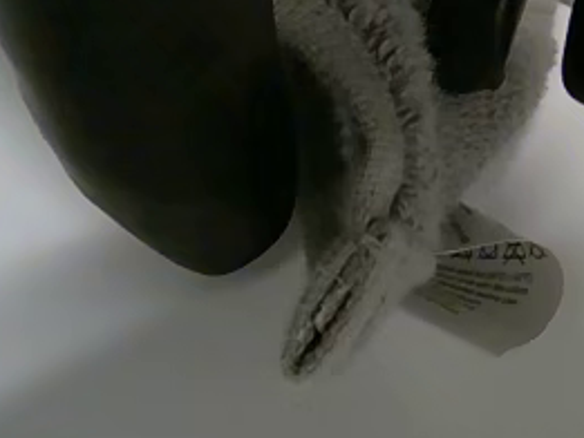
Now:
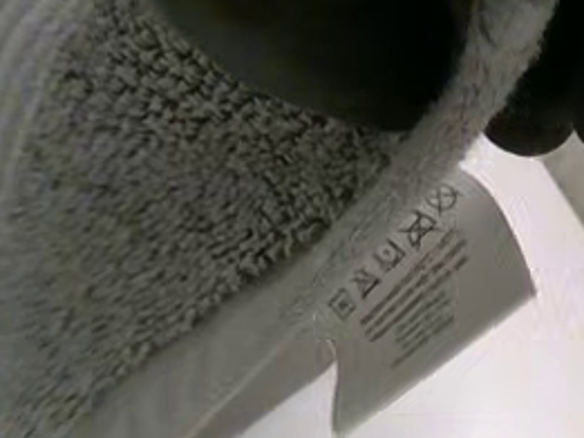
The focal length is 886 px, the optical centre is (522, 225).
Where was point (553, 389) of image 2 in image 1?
out of view
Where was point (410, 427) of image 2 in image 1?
out of view
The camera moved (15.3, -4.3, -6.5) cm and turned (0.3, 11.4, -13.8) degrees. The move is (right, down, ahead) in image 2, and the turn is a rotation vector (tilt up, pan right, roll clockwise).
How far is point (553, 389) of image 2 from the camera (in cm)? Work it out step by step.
Match in image 1: out of view, so can't triangulate
Depth ~ 55.2 cm
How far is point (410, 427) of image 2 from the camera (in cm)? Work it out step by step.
Match in image 1: out of view, so can't triangulate
Depth ~ 42.8 cm
